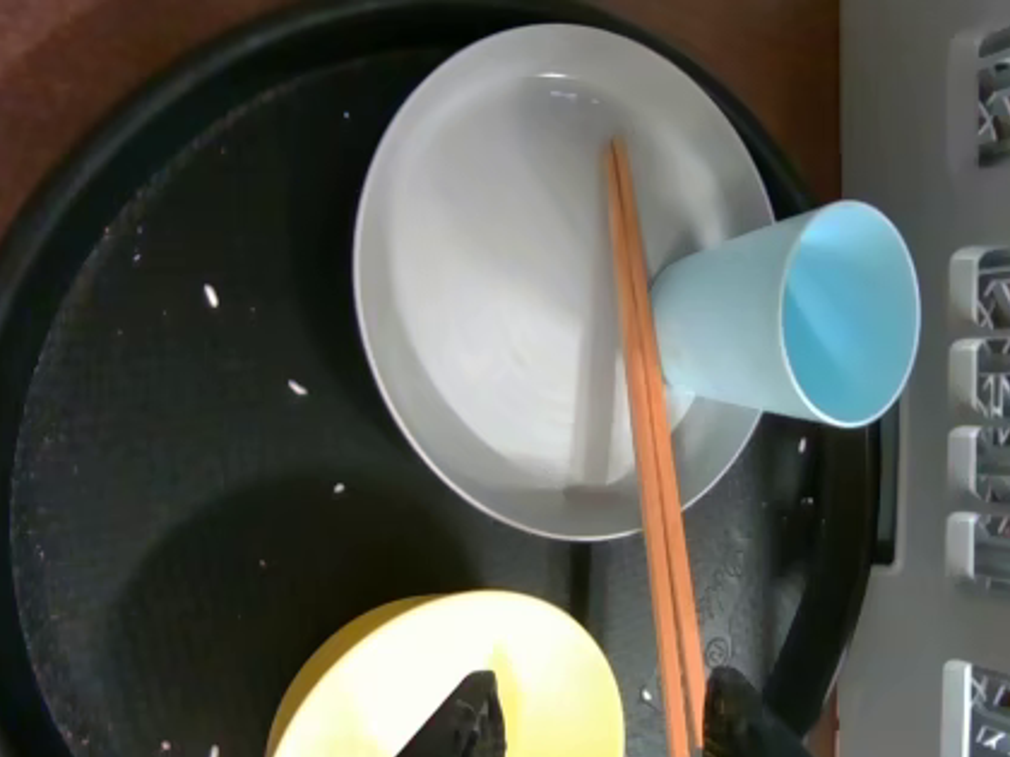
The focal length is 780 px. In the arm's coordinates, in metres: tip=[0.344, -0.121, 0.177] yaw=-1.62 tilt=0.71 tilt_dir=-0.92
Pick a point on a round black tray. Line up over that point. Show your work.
Round black tray: at (183, 513)
Spot straight below the gripper: (285, 525)
Offset right in the picture ≈ -0.029 m
Offset up in the picture ≈ 0.006 m
Picture right, in the arm's axes = (cos(yaw), sin(yaw)) = (cos(-1.62), sin(-1.62)) = (-0.049, -0.999)
Picture up, in the arm's axes = (-sin(yaw), cos(yaw)) = (0.999, -0.049)
Move = offset right × picture right + offset up × picture up = -0.029 × (-0.049, -0.999) + 0.006 × (0.999, -0.049) = (0.007, 0.029) m
Target = tip + move = (0.344, -0.121) + (0.007, 0.029) = (0.351, -0.092) m
Length of the move = √(0.007² + 0.029²) = 0.030 m
Already lined up (within 0.02 m)? 0.030 ≥ 0.02, so no
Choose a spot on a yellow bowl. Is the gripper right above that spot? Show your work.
Yellow bowl: at (385, 669)
Spot straight below the gripper: (285, 525)
Offset right in the picture ≈ 0.020 m
Offset up in the picture ≈ -0.039 m
Picture right, in the arm's axes = (cos(yaw), sin(yaw)) = (cos(-1.62), sin(-1.62)) = (-0.049, -0.999)
Picture up, in the arm's axes = (-sin(yaw), cos(yaw)) = (0.999, -0.049)
Move = offset right × picture right + offset up × picture up = 0.020 × (-0.049, -0.999) + (-0.039) × (0.999, -0.049) = (-0.040, -0.018) m
Target = tip + move = (0.344, -0.121) + (-0.040, -0.018) = (0.304, -0.139) m
Length of the move = √((-0.040)² + (-0.018)²) = 0.044 m
Lined up (within 0.02 m)? 0.044 ≥ 0.02, so no
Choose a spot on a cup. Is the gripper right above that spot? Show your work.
Cup: at (744, 356)
Spot straight below the gripper: (285, 525)
Offset right in the picture ≈ 0.134 m
Offset up in the picture ≈ 0.057 m
Picture right, in the arm's axes = (cos(yaw), sin(yaw)) = (cos(-1.62), sin(-1.62)) = (-0.049, -0.999)
Picture up, in the arm's axes = (-sin(yaw), cos(yaw)) = (0.999, -0.049)
Move = offset right × picture right + offset up × picture up = 0.134 × (-0.049, -0.999) + 0.057 × (0.999, -0.049) = (0.050, -0.137) m
Target = tip + move = (0.344, -0.121) + (0.050, -0.137) = (0.394, -0.258) m
Length of the move = √(0.050² + (-0.137)²) = 0.146 m
Lined up (within 0.02 m)? 0.146 ≥ 0.02, so no
